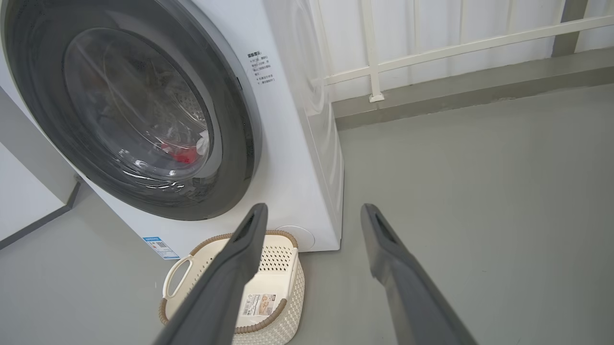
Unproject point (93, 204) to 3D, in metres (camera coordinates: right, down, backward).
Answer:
(-1.357, 0.077, -1.458)

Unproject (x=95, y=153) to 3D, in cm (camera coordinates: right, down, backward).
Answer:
(-47.6, -9.0, -51.7)

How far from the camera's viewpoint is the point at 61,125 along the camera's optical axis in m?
0.474

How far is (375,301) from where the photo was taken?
0.534 metres

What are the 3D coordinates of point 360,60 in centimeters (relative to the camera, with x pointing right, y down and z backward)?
(29.1, -70.5, -123.4)

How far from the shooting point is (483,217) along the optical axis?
616mm

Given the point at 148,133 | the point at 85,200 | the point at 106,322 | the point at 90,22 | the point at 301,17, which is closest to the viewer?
the point at 90,22

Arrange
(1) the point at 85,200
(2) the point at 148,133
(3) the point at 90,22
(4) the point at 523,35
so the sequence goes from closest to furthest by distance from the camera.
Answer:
(3) the point at 90,22 < (2) the point at 148,133 < (4) the point at 523,35 < (1) the point at 85,200

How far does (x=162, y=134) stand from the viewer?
59.4cm

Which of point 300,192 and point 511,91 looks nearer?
point 300,192

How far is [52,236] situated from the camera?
1.291 m

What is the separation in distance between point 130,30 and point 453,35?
1.348 metres

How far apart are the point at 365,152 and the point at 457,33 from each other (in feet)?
2.502

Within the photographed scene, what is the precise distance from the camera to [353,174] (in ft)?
3.061

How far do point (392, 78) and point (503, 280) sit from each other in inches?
47.99

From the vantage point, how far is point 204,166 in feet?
1.572

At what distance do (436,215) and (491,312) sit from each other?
27.7cm

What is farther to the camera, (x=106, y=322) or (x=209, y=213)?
(x=106, y=322)

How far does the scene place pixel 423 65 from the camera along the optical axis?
128.7 centimetres

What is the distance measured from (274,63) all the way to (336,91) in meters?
1.142

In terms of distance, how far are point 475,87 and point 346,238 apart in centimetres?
100.6

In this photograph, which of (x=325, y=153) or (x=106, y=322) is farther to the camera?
(x=106, y=322)

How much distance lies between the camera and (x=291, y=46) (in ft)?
1.365
